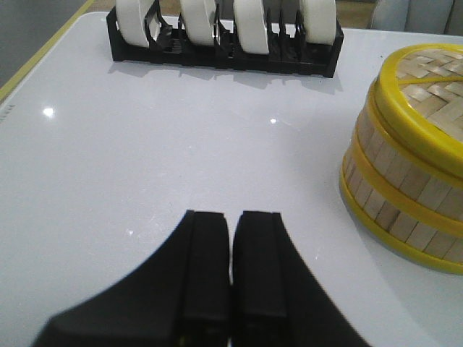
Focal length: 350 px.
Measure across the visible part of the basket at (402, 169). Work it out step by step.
Real size: about 22.2 cm
Opposite edges: (401, 50), (401, 254)
Size in pixels = 254 - 50 = 204 px
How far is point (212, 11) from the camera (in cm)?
68.6
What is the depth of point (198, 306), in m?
0.073
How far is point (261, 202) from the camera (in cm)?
42.8
